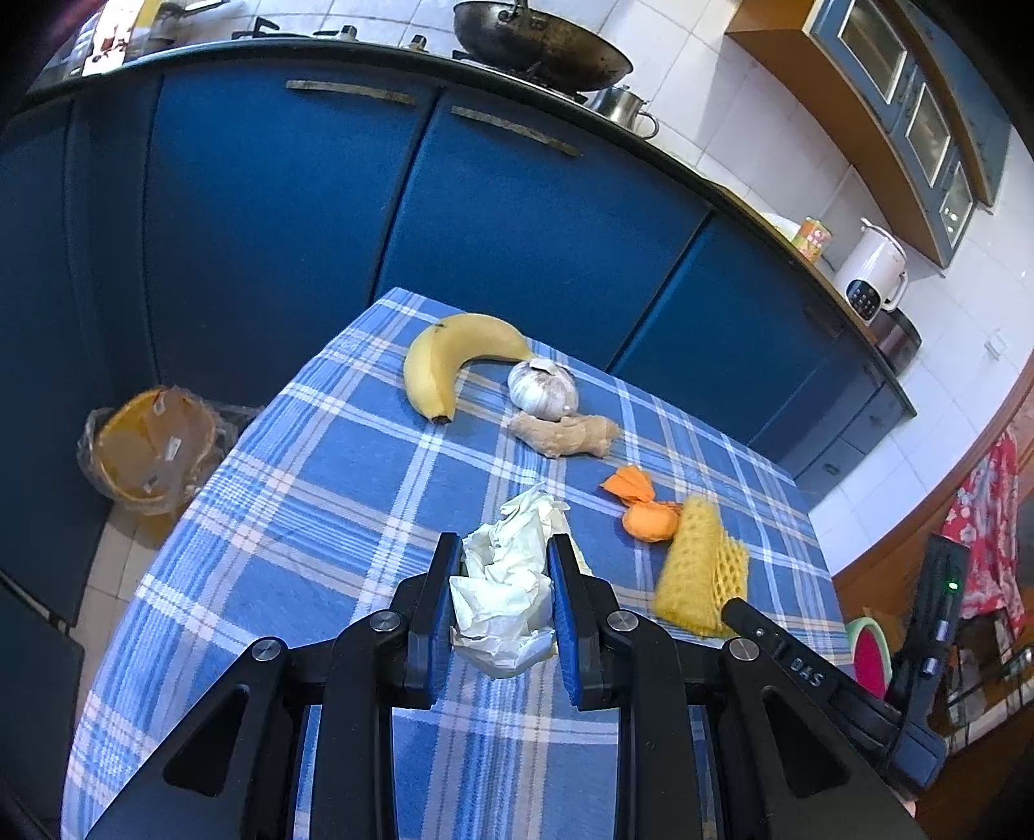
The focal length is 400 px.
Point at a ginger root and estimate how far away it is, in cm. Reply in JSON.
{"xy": [583, 433], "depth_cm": 28.3}
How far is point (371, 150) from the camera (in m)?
0.343
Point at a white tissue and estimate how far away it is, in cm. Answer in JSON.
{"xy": [504, 596], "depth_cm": 9.6}
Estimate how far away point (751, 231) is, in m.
0.453
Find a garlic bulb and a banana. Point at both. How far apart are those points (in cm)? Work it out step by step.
Garlic bulb: at (543, 389), depth ≈ 28.8 cm
Banana: at (464, 336), depth ≈ 29.4 cm
Gap in the image plane ≈ 7.2 cm
Depth gap = 29.4 - 28.8 = 0.6 cm
Distance = √(gap in the image plane² + depth gap²) = √(7.2² + 0.6²) = 7.2 cm
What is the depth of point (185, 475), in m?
0.429
